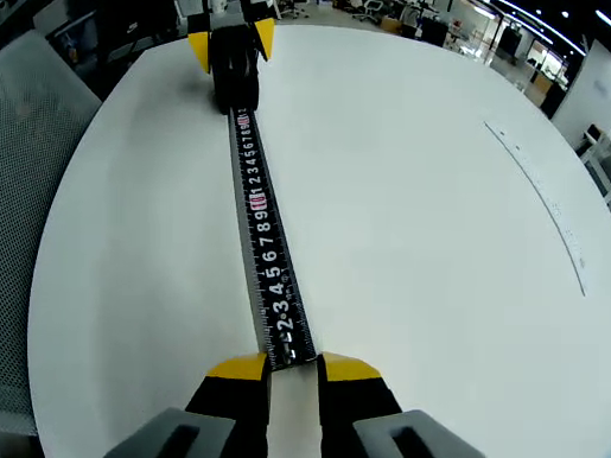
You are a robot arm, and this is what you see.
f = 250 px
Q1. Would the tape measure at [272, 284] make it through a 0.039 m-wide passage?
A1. Yes

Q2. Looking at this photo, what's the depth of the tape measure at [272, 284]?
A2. Roughly 13.7 cm

